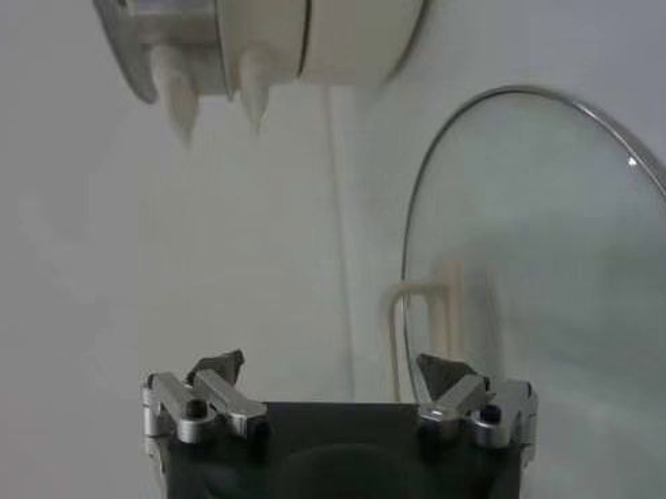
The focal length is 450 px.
Prompt: What depth does the camera see the point at (x=524, y=269) at (centimetres)? Number only.
Response: 24.7

Prompt: Camera distance of the point at (x=3, y=168) (centimetres)? Number only.
Response: 60.0

Prompt: Which of the point at (x=601, y=255) and the point at (x=118, y=99) is the camera farther from?
Response: point at (x=118, y=99)

Prompt: Please report the distance between the lens and the point at (x=456, y=289). (Unit: centimetres) Number only.
Response: 32.4

Prompt: how far away is the point at (x=311, y=217) from the camera in this shot
(Unit: centimetres) Number only.
Response: 66.7

Prompt: Report the depth value at the point at (x=392, y=54). (Unit: centimetres) Number only.
Response: 33.9

Prompt: How far off is the point at (x=601, y=255) from the point at (x=118, y=99) (centimetres)? Number only.
Response: 64.2

